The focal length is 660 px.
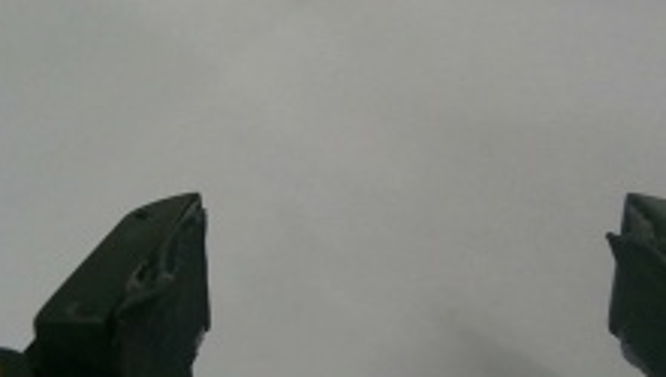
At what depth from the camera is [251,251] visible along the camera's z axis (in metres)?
0.16

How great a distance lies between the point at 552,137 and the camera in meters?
0.17

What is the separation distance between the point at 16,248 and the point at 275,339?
7.8cm

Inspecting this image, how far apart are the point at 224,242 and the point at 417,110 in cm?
6.4

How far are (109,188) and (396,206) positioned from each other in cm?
8.0

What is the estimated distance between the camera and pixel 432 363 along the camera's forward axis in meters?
0.14

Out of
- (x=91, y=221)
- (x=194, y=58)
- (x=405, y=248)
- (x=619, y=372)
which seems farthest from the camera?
(x=194, y=58)

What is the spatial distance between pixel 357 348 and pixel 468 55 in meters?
0.10

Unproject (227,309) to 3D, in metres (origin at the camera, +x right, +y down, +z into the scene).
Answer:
(-0.025, 0.028, 0.154)

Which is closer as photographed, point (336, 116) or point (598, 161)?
point (598, 161)

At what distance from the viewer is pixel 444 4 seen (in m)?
0.21

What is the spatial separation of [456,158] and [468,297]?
0.04 m

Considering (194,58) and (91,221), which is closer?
(91,221)

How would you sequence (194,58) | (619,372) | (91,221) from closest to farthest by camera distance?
(619,372) < (91,221) < (194,58)

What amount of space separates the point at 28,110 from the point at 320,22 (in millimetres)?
96

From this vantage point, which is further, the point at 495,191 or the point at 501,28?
the point at 501,28

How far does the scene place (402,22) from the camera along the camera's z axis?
8.06 inches

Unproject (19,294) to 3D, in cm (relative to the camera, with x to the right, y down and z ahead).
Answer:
(-7.9, 2.7, 16.6)

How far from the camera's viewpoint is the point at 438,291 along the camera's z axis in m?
0.15

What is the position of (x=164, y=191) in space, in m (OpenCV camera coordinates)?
(-0.045, 0.001, 0.179)

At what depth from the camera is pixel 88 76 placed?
0.21 meters

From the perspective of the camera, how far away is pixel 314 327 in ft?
0.48

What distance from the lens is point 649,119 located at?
0.543 ft
